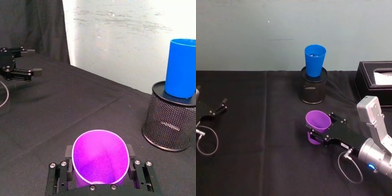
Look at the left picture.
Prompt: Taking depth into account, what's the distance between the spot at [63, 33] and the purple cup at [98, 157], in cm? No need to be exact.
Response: About 91 centimeters, straight-line.

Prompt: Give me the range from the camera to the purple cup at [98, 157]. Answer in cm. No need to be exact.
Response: It's 17 centimeters away.

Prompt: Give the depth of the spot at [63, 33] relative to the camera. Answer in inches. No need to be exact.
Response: It's roughly 37 inches from the lens.

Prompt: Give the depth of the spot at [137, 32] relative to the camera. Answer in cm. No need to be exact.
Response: Depth: 73 centimeters.

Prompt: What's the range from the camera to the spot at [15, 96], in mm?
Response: 426 millimeters, roughly.

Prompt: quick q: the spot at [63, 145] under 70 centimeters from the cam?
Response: yes

